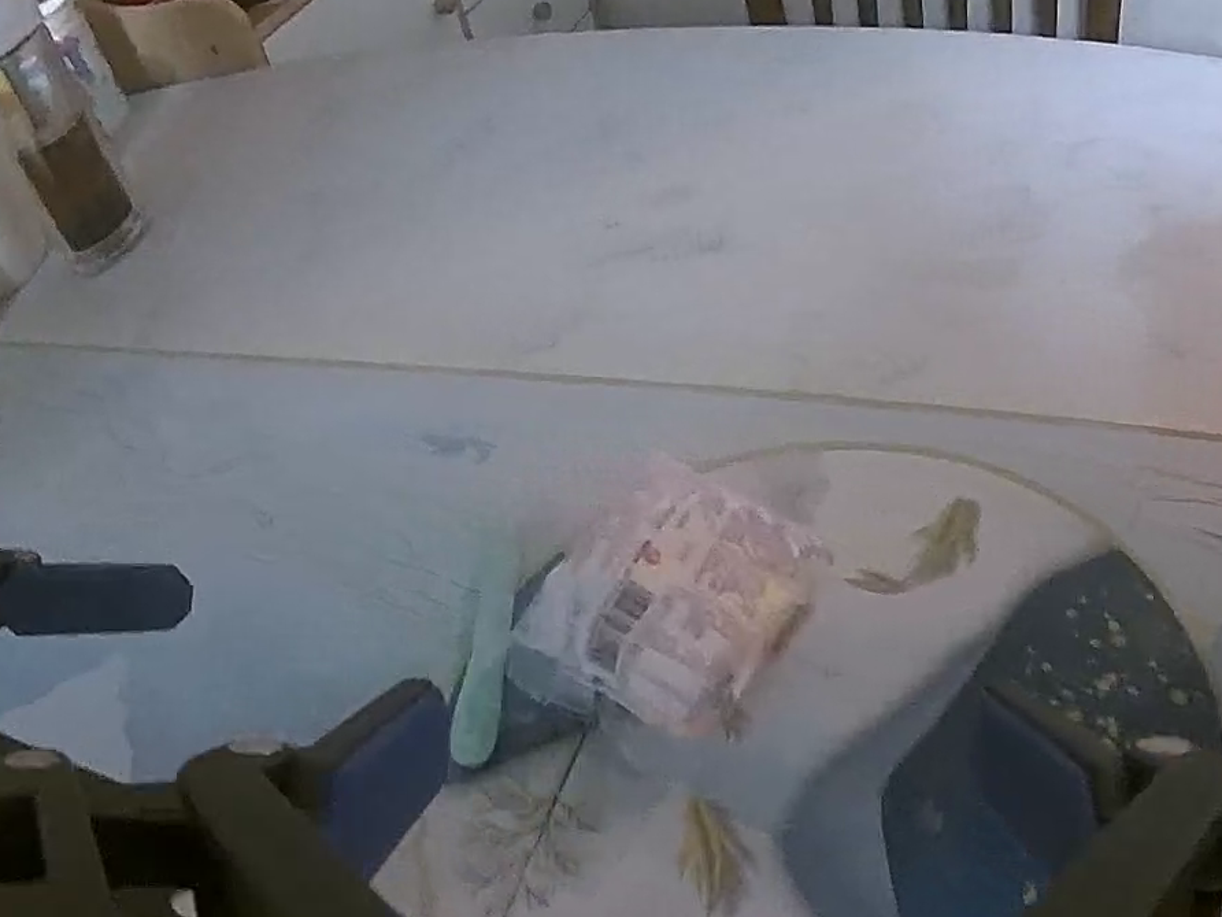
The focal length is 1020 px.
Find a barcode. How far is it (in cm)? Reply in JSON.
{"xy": [633, 601], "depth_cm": 28.9}
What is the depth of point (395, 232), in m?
0.52
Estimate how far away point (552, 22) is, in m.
1.19
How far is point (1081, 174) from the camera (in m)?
0.45
